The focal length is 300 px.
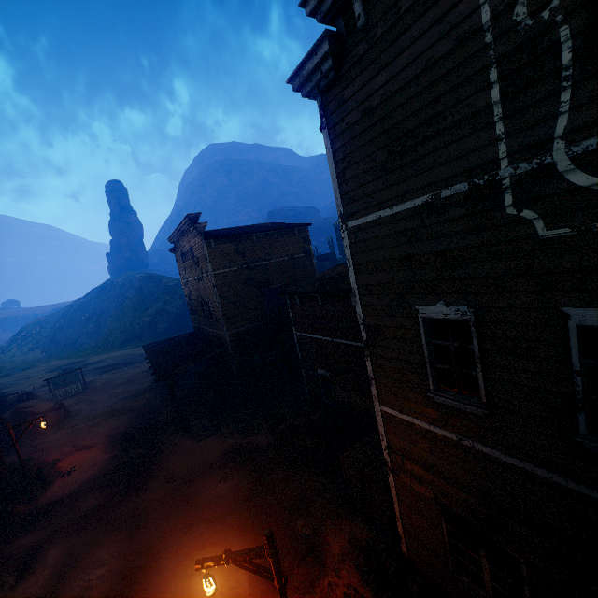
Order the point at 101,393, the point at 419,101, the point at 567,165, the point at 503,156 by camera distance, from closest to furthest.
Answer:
the point at 567,165 → the point at 503,156 → the point at 419,101 → the point at 101,393

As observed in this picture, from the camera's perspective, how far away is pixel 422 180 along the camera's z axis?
452 cm

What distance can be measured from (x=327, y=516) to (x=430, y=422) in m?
6.94

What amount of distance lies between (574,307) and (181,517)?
1375 centimetres

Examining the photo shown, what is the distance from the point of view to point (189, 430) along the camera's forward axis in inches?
712

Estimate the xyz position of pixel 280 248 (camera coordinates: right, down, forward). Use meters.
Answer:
(-1.31, -3.66, 21.52)

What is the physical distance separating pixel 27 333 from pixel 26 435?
220 ft

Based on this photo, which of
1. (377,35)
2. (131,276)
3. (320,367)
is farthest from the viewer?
(131,276)

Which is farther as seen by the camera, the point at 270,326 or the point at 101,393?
the point at 101,393

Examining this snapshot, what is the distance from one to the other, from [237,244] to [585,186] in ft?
60.3

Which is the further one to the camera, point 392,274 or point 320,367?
point 320,367

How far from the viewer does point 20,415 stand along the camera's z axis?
914 inches

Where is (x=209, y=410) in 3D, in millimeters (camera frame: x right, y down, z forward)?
(-5624, 7037, 18844)

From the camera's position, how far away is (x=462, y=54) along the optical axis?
3.70 metres

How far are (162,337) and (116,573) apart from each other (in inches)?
1956

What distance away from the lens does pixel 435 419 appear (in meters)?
5.39

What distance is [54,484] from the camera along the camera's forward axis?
15.4 meters

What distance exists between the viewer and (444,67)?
3900 mm

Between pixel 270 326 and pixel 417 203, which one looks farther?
pixel 270 326

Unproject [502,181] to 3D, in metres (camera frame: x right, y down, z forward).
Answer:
(2.49, -1.43, 3.66)

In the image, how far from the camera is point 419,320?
5.14m

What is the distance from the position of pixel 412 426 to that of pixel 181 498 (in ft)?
36.7

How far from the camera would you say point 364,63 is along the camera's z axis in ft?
16.0
